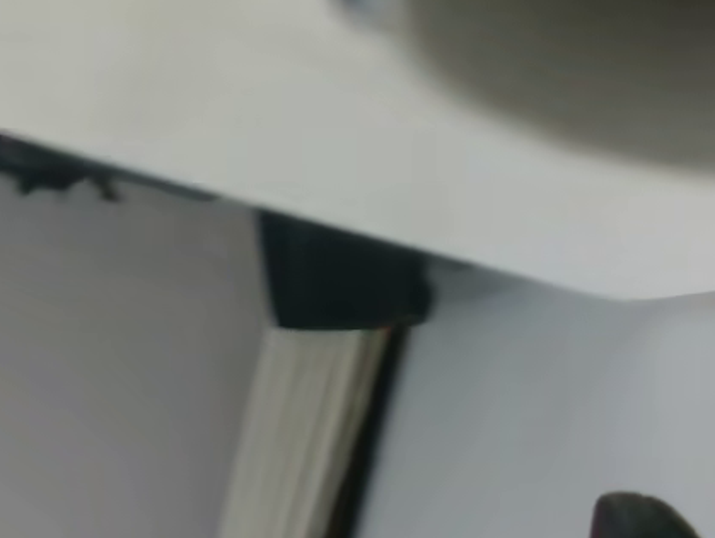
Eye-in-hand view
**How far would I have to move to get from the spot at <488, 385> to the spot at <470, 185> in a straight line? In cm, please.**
43.1

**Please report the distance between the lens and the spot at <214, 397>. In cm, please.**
137.4

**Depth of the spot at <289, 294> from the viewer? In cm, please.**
118.5

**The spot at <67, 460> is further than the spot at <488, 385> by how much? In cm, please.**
41.4

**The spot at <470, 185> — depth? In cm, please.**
49.6

